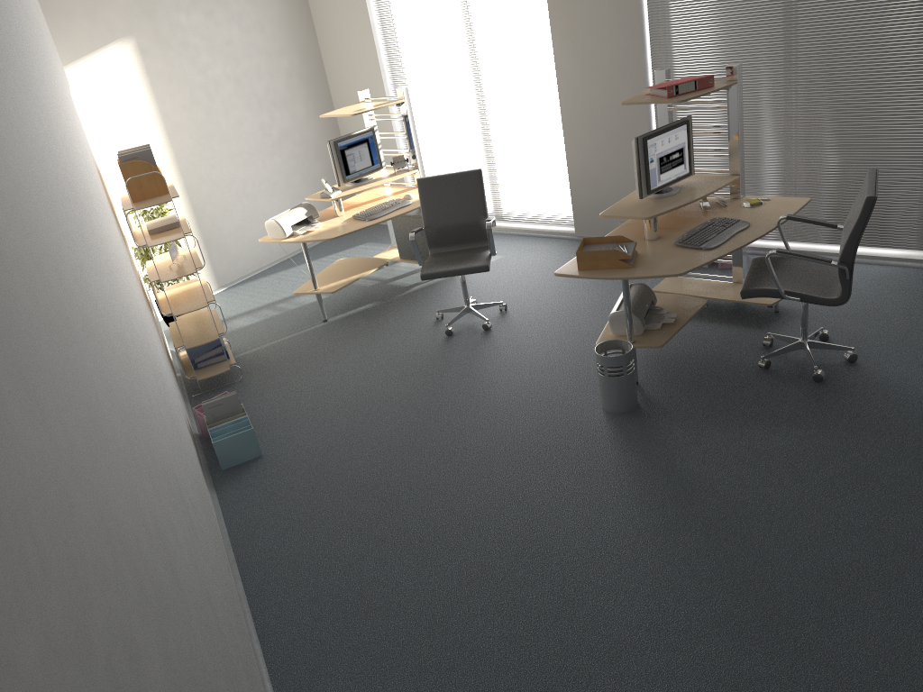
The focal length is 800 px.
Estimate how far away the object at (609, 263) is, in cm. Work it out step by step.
Opposite edges: (576, 258), (636, 256)
Real size ≈ 34.2 cm
Size in pixels = √((636 - 576)² + (258 - 256)²) = 60 px
Distance = focal length × real size / size in pixels = 800 × 34.2 / 60 = 456.0 cm
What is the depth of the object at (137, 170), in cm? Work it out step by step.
Opposite edges: (124, 182), (160, 171)
Real size ≈ 25.7 cm
Size in pixels = √((160 - 124)² + (182 - 171)²) = 38 px
Distance = focal length × real size / size in pixels = 800 × 25.7 / 38 = 541.1 cm
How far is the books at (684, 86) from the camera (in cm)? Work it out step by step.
Opposite edges: (646, 93), (714, 77)
Real size ≈ 42.3 cm
Size in pixels = √((714 - 646)² + (93 - 77)²) = 70 px
Distance = focal length × real size / size in pixels = 800 × 42.3 / 70 = 483.4 cm
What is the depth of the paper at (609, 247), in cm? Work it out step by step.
Opposite edges: (582, 250), (635, 246)
Real size ≈ 30.3 cm
Size in pixels = √((635 - 582)² + (250 - 246)²) = 53 px
Distance = focal length × real size / size in pixels = 800 × 30.3 / 53 = 457.4 cm
